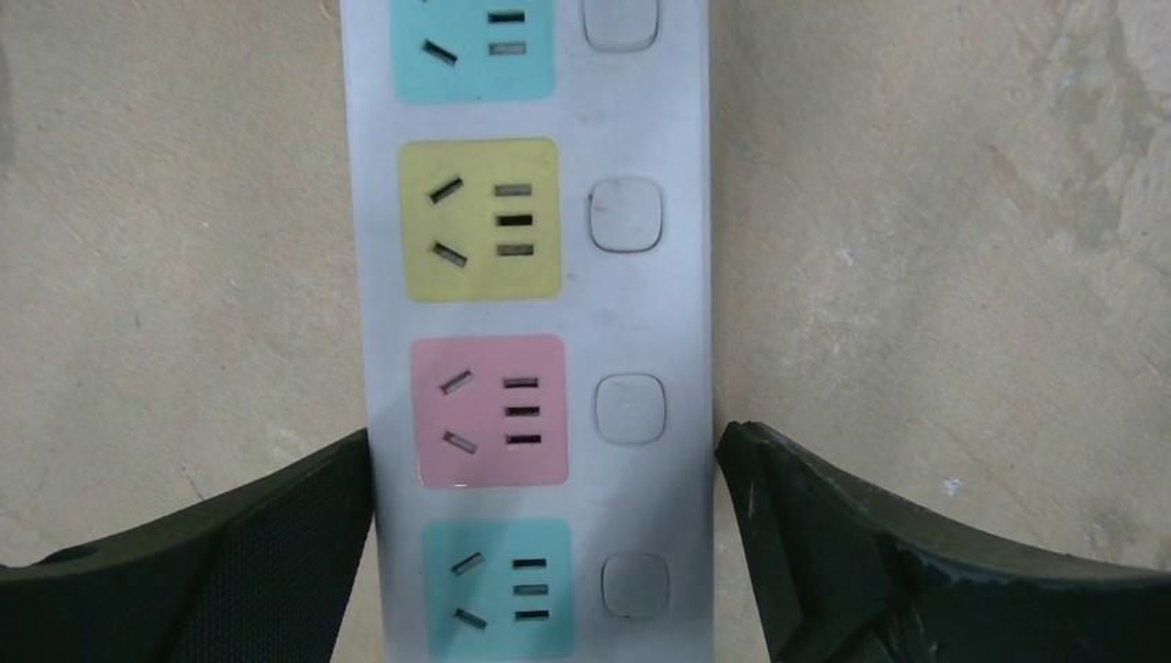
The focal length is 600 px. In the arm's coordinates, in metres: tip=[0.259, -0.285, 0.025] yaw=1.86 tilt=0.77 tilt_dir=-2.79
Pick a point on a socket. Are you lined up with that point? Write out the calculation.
Socket: at (497, 562)
Spot straight below the gripper: (563, 433)
Gap right in the image ≈ -0.012 m
Gap up in the image ≈ -0.023 m
Image right, in the arm's axes = (cos(yaw), sin(yaw)) = (cos(1.86), sin(1.86)) = (-0.285, 0.958)
Image up, in the arm's axes = (-sin(yaw), cos(yaw)) = (-0.958, -0.285)
Move = gap right · image right + gap up · image up = -0.012 · (-0.285, 0.958) + (-0.023) · (-0.958, -0.285) = (0.025, -0.005) m
Goal = tip + move = (0.259, -0.285) + (0.025, -0.005) = (0.284, -0.290) m
Length of the move = √(0.025² + (-0.005)²) = 0.025 m
Lined up (within 0.02 m)? 0.025 ≥ 0.02, so no
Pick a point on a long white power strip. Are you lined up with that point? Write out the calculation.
Long white power strip: at (530, 100)
Spot straight below the gripper: (563, 433)
Gap right in the image ≈ -0.005 m
Gap up in the image ≈ 0.075 m
Image right, in the arm's axes = (cos(yaw), sin(yaw)) = (cos(1.86), sin(1.86)) = (-0.285, 0.958)
Image up, in the arm's axes = (-sin(yaw), cos(yaw)) = (-0.958, -0.285)
Move = gap right · image right + gap up · image up = -0.005 · (-0.285, 0.958) + 0.075 · (-0.958, -0.285) = (-0.070, -0.026) m
Goal = tip + move = (0.259, -0.285) + (-0.070, -0.026) = (0.189, -0.311) m
Length of the move = √((-0.070)² + (-0.026)²) = 0.075 m
Lined up (within 0.02 m)? 0.075 ≥ 0.02, so no
